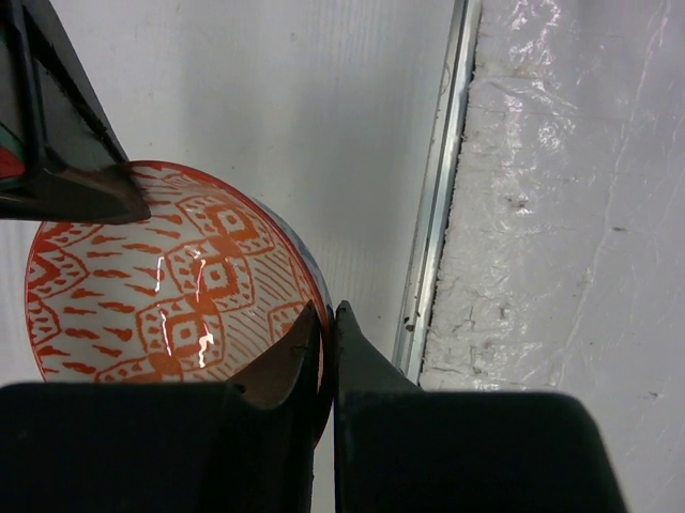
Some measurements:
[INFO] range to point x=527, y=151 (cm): 25
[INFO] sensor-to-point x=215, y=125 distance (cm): 29
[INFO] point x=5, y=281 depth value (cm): 37
